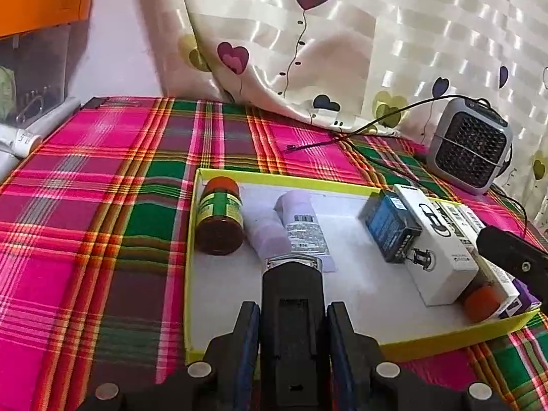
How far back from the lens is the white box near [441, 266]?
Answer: approximately 201 mm
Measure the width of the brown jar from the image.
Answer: approximately 29 mm
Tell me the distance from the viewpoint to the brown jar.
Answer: approximately 189 mm
